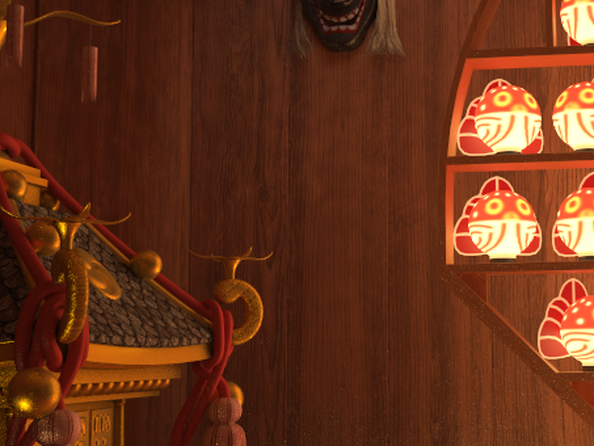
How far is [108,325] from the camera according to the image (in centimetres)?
145

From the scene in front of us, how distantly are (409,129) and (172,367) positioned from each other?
4.81 ft

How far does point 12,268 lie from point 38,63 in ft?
3.53

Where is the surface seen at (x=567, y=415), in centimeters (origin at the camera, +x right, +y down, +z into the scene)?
(67, 48, 283)

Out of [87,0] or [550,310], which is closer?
[550,310]

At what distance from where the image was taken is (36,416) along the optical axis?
1255mm

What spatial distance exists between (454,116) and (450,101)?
0.11ft

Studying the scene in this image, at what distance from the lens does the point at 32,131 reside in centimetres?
240

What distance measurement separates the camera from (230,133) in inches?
125

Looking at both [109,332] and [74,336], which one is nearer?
[74,336]

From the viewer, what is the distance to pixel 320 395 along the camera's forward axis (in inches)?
119

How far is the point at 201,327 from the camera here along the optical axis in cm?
173

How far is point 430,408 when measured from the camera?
9.60ft

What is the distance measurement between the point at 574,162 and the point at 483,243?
0.25 metres

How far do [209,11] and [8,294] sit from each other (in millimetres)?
1952

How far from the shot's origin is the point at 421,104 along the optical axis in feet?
9.91

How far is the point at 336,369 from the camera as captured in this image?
3.01 metres

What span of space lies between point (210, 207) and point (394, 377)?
2.19ft

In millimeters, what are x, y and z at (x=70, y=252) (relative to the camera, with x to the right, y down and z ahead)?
(-234, 31, 1281)

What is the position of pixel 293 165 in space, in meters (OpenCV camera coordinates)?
(-0.01, -0.15, 3.10)

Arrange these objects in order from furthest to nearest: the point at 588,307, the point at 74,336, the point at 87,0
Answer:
the point at 87,0
the point at 588,307
the point at 74,336

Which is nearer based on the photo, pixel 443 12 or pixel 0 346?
pixel 0 346

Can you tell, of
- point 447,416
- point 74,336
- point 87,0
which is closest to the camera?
point 74,336
